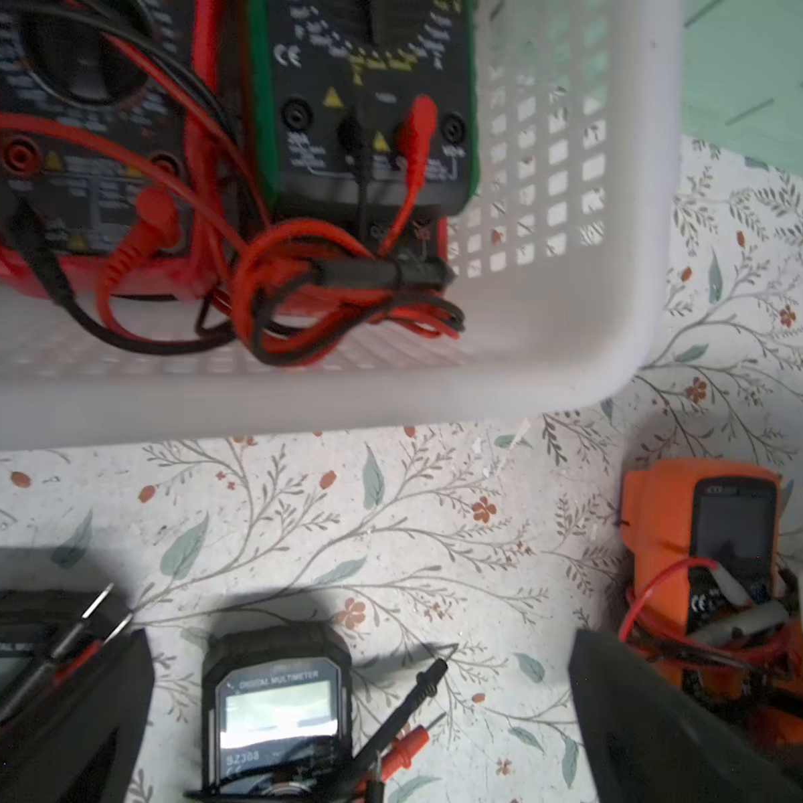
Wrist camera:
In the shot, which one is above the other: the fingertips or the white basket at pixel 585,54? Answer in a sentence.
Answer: In the shot, the white basket at pixel 585,54 is above the fingertips.
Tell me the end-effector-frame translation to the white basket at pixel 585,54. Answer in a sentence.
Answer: Move the gripper 3.1 in right, 4.6 in up and 4.9 in forward.
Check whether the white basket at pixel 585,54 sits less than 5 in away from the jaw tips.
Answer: no
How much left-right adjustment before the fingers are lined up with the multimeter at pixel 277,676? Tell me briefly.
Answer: For the multimeter at pixel 277,676: 1.3 in left.
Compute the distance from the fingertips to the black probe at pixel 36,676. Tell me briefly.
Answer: About 5.4 in.
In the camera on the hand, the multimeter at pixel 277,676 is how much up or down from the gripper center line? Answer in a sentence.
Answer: Jog 3.8 in down.
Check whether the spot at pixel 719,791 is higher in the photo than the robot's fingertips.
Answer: No.
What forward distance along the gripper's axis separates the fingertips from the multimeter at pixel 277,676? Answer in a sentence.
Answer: I'd say 2.3 in.
